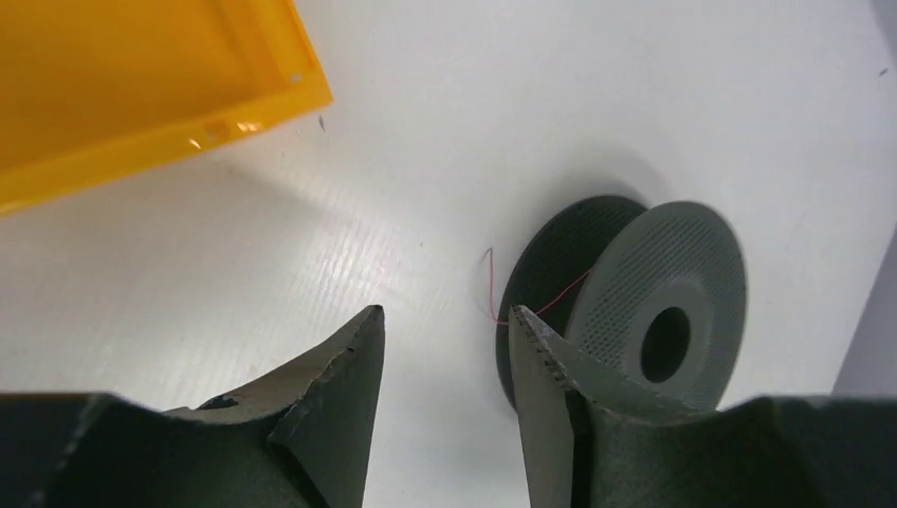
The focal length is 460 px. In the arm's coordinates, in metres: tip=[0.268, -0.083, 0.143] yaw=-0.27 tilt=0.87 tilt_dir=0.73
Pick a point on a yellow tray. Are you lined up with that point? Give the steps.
Yellow tray: pixel (127, 85)
Going straight down, the gripper lands at: (326, 264)
Gap right in the image: about -0.085 m
Gap up in the image: about 0.089 m
Image right, in the arm's axes = (cos(yaw), sin(yaw)) = (cos(-0.27), sin(-0.27)) = (0.964, -0.267)
Image up, in the arm's axes = (-sin(yaw), cos(yaw)) = (0.267, 0.964)
Move = gap right * image right + gap up * image up = -0.085 * (0.964, -0.267) + 0.089 * (0.267, 0.964) = (-0.058, 0.108) m
New position = tip + move = (0.268, -0.083) + (-0.058, 0.108) = (0.210, 0.025) m
Distance to move = sqrt((-0.058)^2 + 0.108^2) = 0.123 m
Lined up (within 0.02 m)? 0.123 >= 0.02, so no
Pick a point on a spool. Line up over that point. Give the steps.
Spool: pixel (656, 307)
Going straight down, the gripper lands at: (326, 264)
Gap right in the image: about 0.200 m
Gap up in the image: about -0.037 m
Image right, in the arm's axes = (cos(yaw), sin(yaw)) = (cos(-0.27), sin(-0.27)) = (0.964, -0.267)
Image up, in the arm's axes = (-sin(yaw), cos(yaw)) = (0.267, 0.964)
Move = gap right * image right + gap up * image up = 0.200 * (0.964, -0.267) + (-0.037) * (0.267, 0.964) = (0.183, -0.089) m
New position = tip + move = (0.268, -0.083) + (0.183, -0.089) = (0.451, -0.172) m
Distance to move = sqrt(0.183^2 + (-0.089)^2) = 0.203 m
Lined up already (within 0.02 m)? 0.203 >= 0.02, so no
